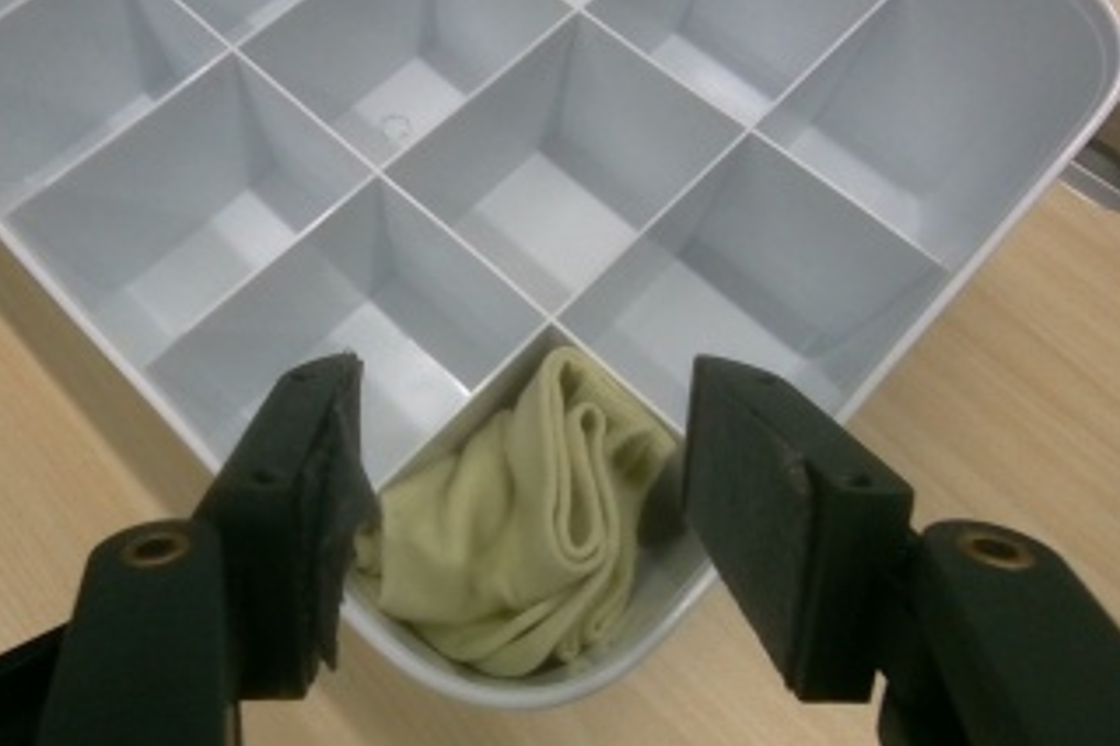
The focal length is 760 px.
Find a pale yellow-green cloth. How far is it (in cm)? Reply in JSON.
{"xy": [498, 555], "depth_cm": 17.4}
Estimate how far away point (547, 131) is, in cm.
25.7
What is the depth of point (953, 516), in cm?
21.8
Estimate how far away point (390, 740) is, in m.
0.20
